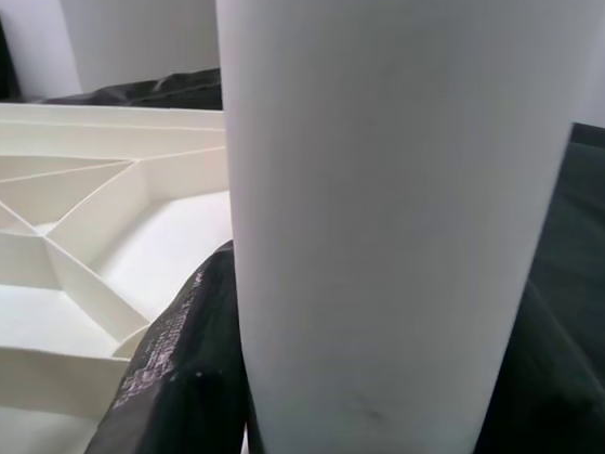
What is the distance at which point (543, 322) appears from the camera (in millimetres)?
60

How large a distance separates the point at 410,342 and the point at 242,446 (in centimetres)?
3.6

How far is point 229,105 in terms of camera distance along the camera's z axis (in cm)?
5.4

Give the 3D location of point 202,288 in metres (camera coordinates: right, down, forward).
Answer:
(-0.015, 0.009, 0.068)

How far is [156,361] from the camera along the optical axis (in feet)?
0.191

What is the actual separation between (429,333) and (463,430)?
1.6 centimetres

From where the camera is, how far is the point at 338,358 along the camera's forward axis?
5.3 cm

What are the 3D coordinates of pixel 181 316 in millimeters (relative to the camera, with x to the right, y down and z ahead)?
(-17, 13, 64)

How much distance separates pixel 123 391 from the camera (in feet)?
0.187

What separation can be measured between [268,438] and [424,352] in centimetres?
2.6

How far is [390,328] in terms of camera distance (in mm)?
51

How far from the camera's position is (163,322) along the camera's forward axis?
6.4cm

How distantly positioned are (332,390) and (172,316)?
2.6 cm

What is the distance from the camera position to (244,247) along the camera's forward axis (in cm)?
5.4
